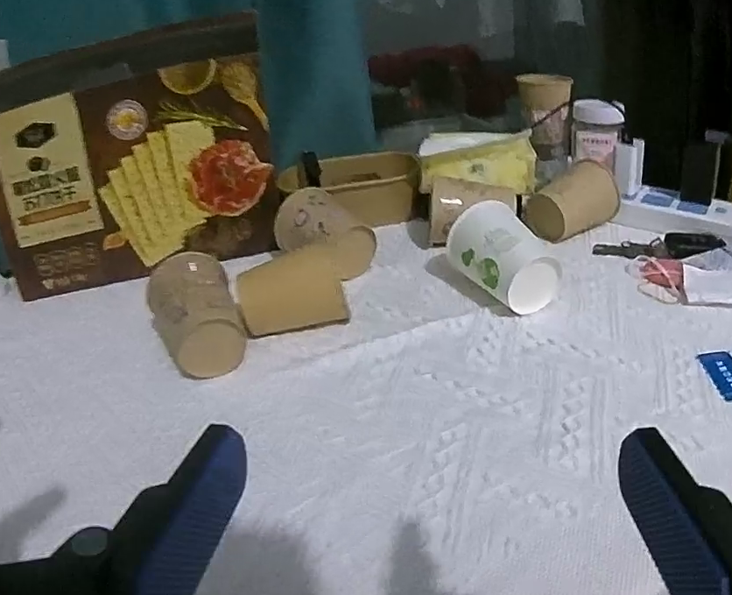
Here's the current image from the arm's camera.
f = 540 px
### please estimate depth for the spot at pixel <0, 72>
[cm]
42.9 cm or so.

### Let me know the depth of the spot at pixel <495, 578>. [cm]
Looks like 22.6 cm.

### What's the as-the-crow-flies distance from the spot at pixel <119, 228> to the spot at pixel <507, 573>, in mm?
Around 498 mm, point to point.

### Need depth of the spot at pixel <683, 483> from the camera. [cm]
Estimated at 8.3 cm.

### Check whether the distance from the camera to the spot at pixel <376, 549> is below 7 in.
No.

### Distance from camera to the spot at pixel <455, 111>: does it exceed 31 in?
Yes.

